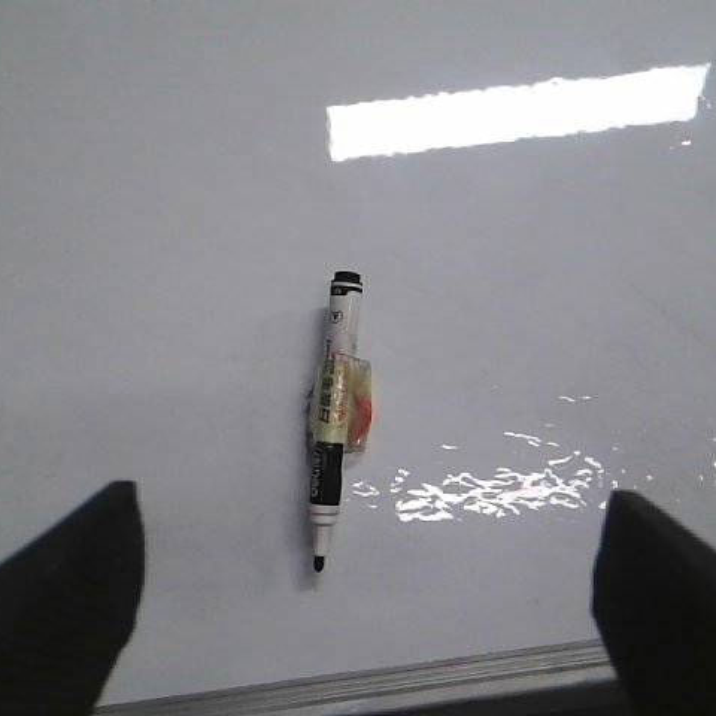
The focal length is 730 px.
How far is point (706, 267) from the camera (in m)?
0.388
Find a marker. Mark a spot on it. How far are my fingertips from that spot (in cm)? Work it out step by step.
Where the fingertips would meet: at (369, 537), depth ≈ 11.6 cm
Marker: at (330, 399), depth ≈ 33.6 cm
Forward = object depth - fingertip depth = 33.6 - 11.6 = 22.0 cm
Right of the fingertips ≈ -1.9 cm
Down from the fingertips ≈ -0.1 cm
Straight-line distance = sqrt(forward^2 + right^2 + down^2) = sqrt(22.0^2 + (-1.9)^2 + (-0.1)^2) = 22.1 cm
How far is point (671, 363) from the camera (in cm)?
37.8
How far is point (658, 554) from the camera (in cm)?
9.6
